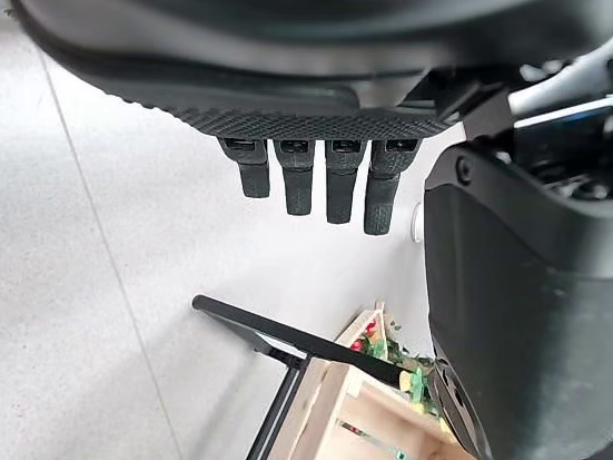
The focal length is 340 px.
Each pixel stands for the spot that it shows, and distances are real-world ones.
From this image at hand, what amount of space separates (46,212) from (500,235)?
0.593 meters

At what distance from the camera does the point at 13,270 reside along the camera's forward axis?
1.531 feet

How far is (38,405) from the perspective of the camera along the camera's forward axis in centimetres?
50.3

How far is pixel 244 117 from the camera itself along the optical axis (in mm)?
77

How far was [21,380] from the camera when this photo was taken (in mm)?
484

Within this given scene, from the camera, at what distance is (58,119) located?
49.0 centimetres

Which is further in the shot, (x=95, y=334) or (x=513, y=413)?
(x=95, y=334)

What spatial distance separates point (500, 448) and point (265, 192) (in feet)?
0.448

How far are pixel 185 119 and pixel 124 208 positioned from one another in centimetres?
57.4

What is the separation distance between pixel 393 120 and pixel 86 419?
712 mm

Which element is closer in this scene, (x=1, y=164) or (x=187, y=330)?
(x=1, y=164)

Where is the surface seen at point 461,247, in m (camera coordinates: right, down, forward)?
(0.031, 0.004, 0.068)

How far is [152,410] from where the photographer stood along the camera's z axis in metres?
0.666

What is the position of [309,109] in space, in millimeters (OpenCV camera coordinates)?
(1, -21, 61)

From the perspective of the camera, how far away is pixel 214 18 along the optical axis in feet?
0.149

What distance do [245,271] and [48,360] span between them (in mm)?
418

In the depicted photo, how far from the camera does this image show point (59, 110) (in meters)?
0.491

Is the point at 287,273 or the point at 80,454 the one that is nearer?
the point at 80,454

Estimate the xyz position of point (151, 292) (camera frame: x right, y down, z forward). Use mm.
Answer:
(-292, 118, 638)

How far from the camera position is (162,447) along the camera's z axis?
0.693 meters

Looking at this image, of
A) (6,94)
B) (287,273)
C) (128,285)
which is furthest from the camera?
(287,273)

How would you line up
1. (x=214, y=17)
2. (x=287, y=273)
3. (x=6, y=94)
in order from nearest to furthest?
1. (x=214, y=17)
2. (x=6, y=94)
3. (x=287, y=273)

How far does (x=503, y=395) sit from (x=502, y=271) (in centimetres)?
2.7
